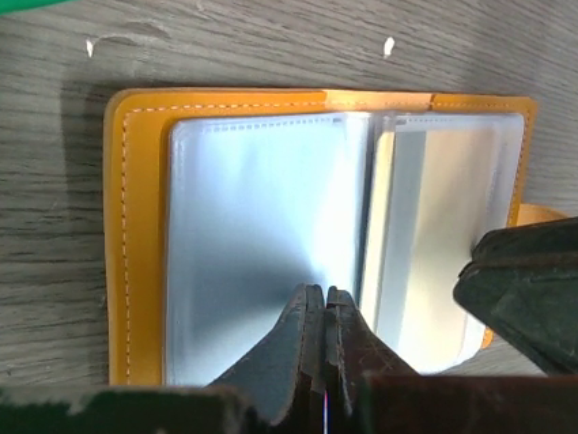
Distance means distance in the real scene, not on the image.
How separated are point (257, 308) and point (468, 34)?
0.354 ft

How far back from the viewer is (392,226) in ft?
0.53

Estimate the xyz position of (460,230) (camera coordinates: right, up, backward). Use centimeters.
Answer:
(5.8, -0.5, -17.8)

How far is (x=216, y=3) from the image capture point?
11.9 centimetres

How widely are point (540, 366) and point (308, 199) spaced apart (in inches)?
3.12

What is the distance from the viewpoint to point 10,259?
4.31 inches

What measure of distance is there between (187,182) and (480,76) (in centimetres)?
11.1

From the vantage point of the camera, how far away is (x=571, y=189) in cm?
23.6

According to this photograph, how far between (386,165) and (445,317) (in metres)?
0.07

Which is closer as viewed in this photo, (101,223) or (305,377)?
(305,377)

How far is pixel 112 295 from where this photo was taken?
0.12 meters

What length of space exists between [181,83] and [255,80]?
0.02 meters

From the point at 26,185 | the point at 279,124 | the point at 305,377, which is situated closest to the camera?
the point at 305,377

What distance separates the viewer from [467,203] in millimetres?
177

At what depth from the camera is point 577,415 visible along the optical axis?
0.03 metres

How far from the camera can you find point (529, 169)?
21.0 centimetres

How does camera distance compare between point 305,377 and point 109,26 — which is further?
point 109,26

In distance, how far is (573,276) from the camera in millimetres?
130

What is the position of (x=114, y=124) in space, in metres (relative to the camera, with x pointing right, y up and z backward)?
(-0.034, 0.018, -0.110)

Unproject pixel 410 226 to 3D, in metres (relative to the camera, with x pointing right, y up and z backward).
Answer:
(0.038, -0.003, -0.164)

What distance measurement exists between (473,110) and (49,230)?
5.17 inches

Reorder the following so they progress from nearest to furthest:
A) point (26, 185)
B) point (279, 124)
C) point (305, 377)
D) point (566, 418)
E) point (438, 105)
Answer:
1. point (566, 418)
2. point (305, 377)
3. point (26, 185)
4. point (279, 124)
5. point (438, 105)

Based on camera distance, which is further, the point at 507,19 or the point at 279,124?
the point at 507,19
